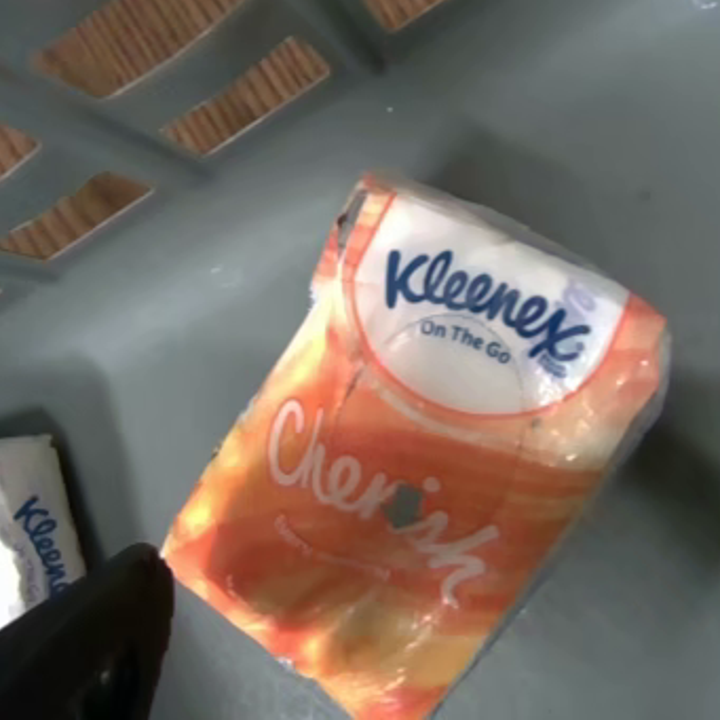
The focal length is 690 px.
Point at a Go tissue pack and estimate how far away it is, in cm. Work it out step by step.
Pixel: (455, 404)
Edges: (292, 664), (541, 240)
Size in the image = √((541 - 292)² + (664 - 240)²) = 492 px
Physical size ≈ 6.8 cm
Depth = focal length × physical size / size in the image = 690 × 6.8 / 492 = 9.5 cm
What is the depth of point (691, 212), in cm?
11.6
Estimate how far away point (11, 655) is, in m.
0.067
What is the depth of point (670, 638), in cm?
11.8
